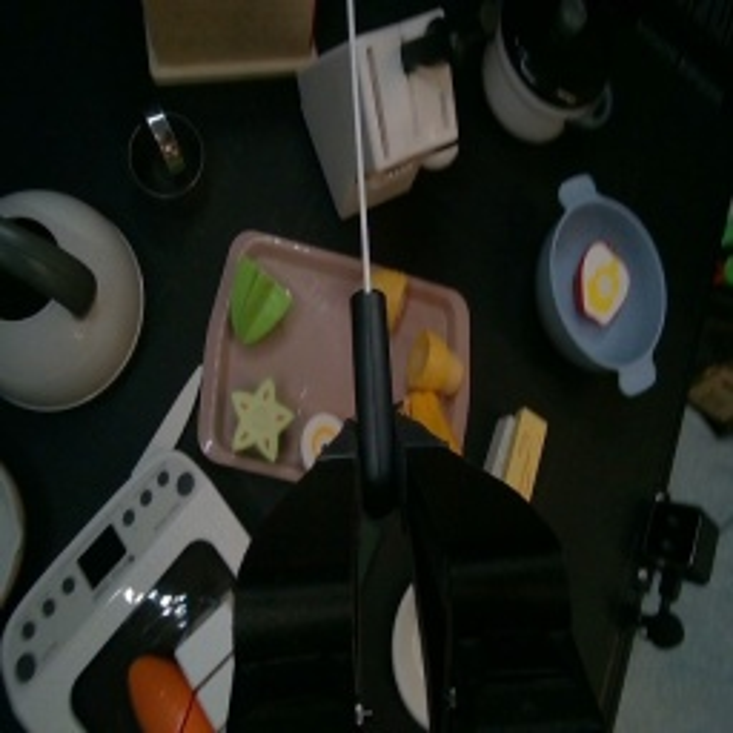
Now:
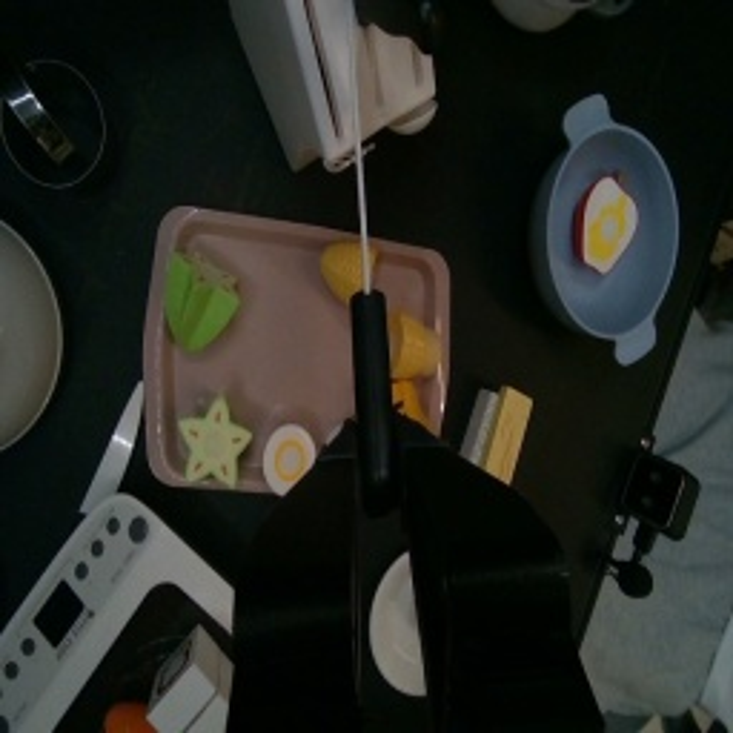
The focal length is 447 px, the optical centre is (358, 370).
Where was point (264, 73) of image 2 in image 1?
[325, 136]
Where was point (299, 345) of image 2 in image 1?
[337, 356]
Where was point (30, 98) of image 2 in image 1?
[162, 118]
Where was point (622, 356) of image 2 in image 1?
[626, 386]
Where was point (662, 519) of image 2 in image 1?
[684, 558]
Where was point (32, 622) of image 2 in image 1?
[76, 562]
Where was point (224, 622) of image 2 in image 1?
hidden
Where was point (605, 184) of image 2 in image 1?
[598, 248]
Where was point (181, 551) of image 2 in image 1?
[222, 510]
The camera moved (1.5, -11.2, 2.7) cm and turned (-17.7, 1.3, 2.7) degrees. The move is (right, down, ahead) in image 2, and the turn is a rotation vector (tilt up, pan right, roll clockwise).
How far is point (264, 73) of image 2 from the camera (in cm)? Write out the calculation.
In image 1: (325, 136)
Lens distortion: small, but non-square pixels can throw off triangulation
Estimated depth ≈ 29.2 cm
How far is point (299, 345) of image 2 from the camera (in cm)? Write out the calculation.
In image 1: (337, 356)
Lens distortion: small
Without the rotation = (337, 356) rotated by (17.7, -1.3, -2.7) degrees = (321, 213)
Parallax in y = 213 − 345 = -132 px
Pixels from centre = 213 − 370 = -157 px
Depth = (focal length × move down − pixels from centre × move ahead) ÷ parallax = (447 × (-11.2) − (-157) × 2.7) ÷ (-132) = (-5006.4 − (-423.9)) ÷ (-132) = -4582.5 ÷ (-132) = 34.7 cm
